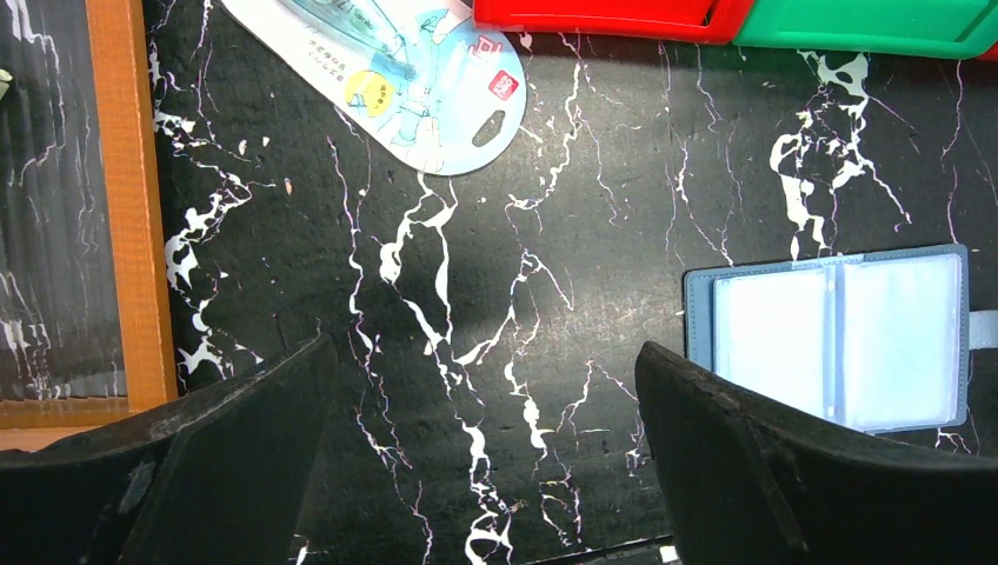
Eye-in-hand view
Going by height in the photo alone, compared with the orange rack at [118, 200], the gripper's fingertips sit lower.
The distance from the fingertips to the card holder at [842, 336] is 0.237 m.
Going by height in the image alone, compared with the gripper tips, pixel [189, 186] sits higher.
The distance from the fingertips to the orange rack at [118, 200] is 0.192 m.
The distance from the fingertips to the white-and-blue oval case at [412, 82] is 0.159 m.
